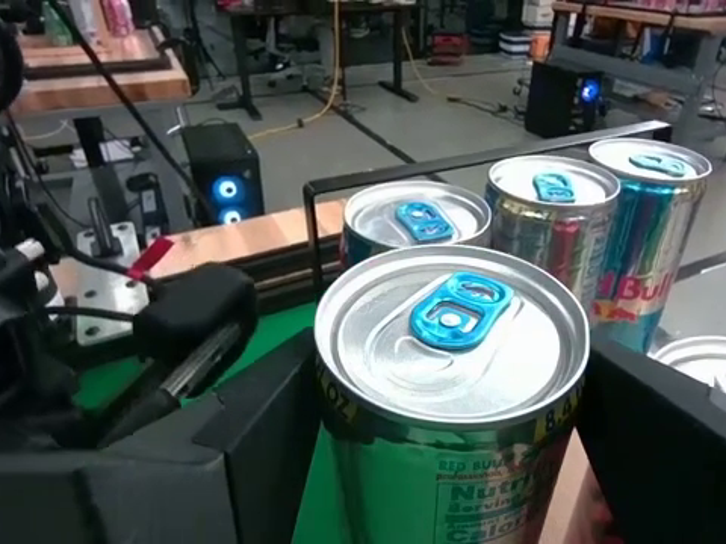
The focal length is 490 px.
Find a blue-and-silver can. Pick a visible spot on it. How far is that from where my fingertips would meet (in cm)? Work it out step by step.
Where the fingertips would meet: pixel (455, 352), depth: about 10.9 cm
Blue-and-silver can: pixel (403, 213), depth: about 17.0 cm
Forward = object depth - fingertip depth = 17.0 - 10.9 = 6.1 cm
Right of the fingertips: about -1.2 cm
Down from the fingertips: about -3.7 cm
Distance = sqrt(forward^2 + right^2 + down^2) = sqrt(6.1^2 + (-1.2)^2 + (-3.7)^2) = 7.2 cm
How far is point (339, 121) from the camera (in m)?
3.426
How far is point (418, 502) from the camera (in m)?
0.081
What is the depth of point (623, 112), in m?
3.096
